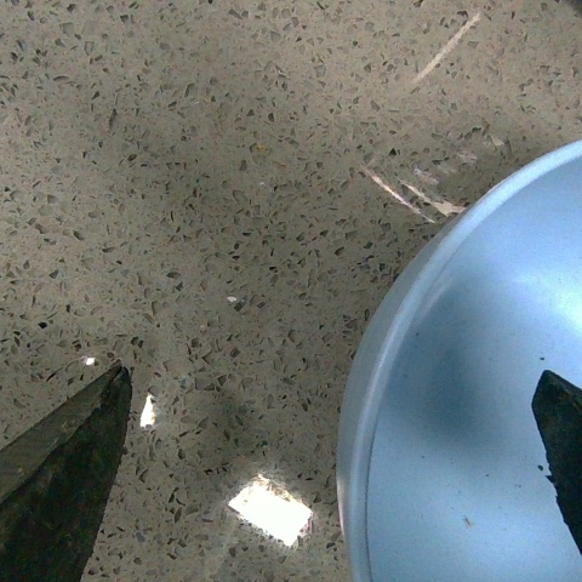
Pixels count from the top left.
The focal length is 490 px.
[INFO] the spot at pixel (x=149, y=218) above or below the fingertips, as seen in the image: Above
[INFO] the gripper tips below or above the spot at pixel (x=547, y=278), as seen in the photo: Below
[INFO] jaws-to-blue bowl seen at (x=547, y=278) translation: Right 6.5cm, up 0.4cm, forward 4.1cm
